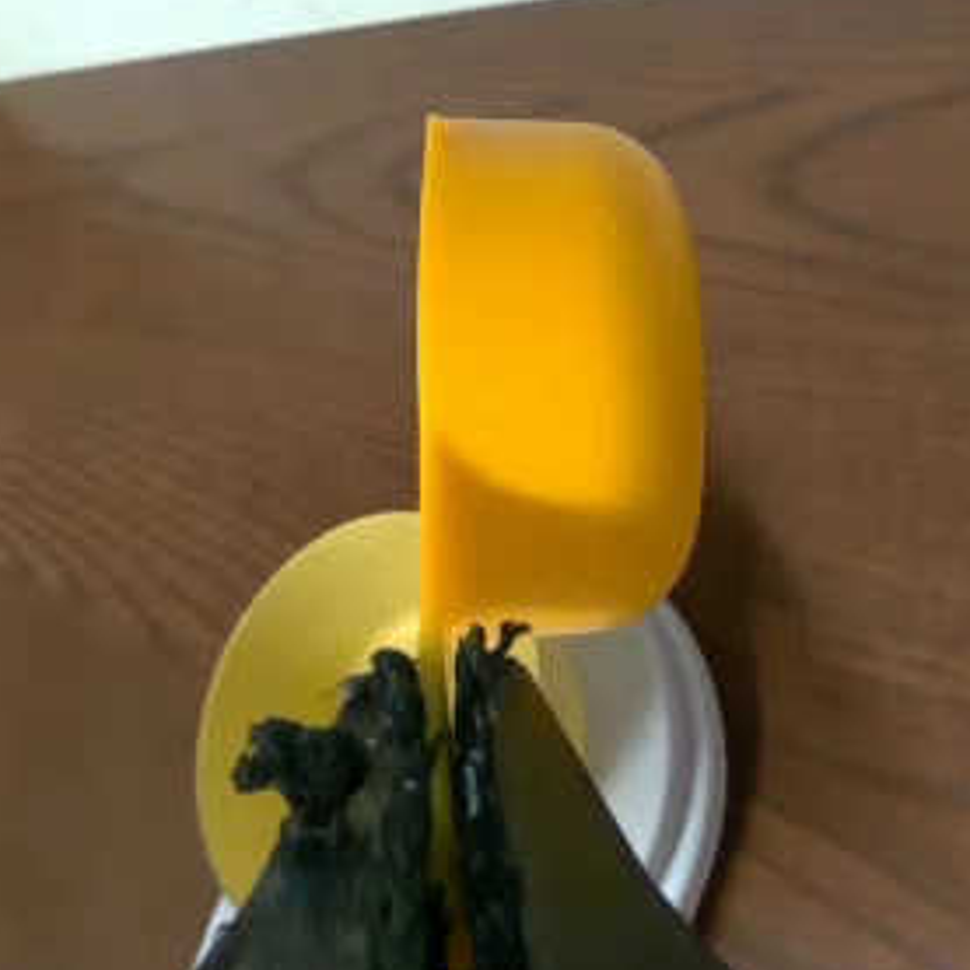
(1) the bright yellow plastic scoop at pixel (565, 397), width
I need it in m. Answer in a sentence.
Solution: The bright yellow plastic scoop at pixel (565, 397) is roughly 0.027 metres across.
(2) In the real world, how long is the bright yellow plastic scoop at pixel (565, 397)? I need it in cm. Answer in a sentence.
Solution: At its longest, the bright yellow plastic scoop at pixel (565, 397) measures roughly 5.0 centimetres.
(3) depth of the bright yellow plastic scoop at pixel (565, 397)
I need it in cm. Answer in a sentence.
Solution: The range from the camera to the bright yellow plastic scoop at pixel (565, 397) is 10.0 centimetres.
